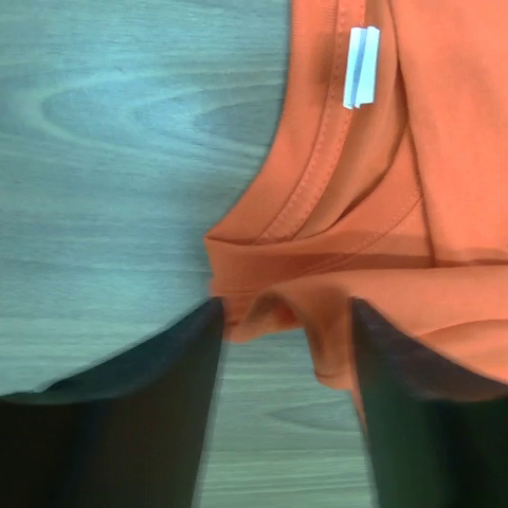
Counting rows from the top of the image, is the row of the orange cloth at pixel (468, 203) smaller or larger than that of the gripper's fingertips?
smaller
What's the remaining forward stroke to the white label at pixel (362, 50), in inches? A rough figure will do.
3 in
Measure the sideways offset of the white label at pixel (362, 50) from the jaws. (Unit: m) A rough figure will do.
right by 0.03 m
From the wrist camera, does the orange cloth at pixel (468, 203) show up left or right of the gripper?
right
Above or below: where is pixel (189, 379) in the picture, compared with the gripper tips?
below
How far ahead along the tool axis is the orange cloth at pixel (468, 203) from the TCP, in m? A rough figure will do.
0.05 m
